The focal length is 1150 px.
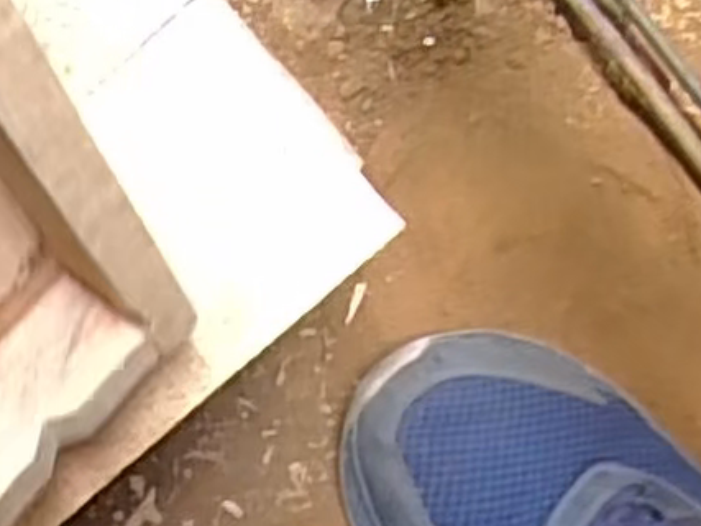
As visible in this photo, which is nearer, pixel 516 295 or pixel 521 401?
pixel 521 401

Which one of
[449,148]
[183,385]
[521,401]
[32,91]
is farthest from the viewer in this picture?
[449,148]

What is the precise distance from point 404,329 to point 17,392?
0.568 ft

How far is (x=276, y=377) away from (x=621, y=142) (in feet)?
0.551

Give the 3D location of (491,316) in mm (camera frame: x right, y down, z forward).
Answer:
(53, 20, 444)

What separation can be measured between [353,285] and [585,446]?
98 mm

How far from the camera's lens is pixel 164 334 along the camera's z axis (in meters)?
0.301

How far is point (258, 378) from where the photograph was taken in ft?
1.388

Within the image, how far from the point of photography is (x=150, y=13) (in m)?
0.328

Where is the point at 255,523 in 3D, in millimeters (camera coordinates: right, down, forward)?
(-35, 95, 423)

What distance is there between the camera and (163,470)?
42.5 centimetres

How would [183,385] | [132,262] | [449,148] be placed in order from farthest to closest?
[449,148] > [183,385] > [132,262]

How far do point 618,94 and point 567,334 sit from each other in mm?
99

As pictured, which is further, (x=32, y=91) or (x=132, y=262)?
(x=132, y=262)

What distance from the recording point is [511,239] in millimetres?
452

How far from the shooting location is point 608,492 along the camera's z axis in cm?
39.3

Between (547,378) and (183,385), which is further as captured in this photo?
(547,378)

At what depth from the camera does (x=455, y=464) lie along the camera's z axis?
38.8 centimetres

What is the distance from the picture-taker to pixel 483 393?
0.397 m

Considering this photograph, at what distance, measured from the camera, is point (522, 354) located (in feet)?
1.365

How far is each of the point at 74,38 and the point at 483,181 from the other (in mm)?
180

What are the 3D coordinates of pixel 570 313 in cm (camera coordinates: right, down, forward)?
(8.5, 1.9, 45.5)

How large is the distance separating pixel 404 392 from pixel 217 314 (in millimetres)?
86
